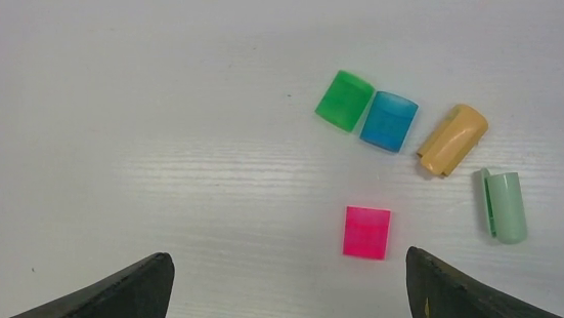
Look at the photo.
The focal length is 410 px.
The green cap at (x=342, y=107) is roughly 2.6 centimeters across.
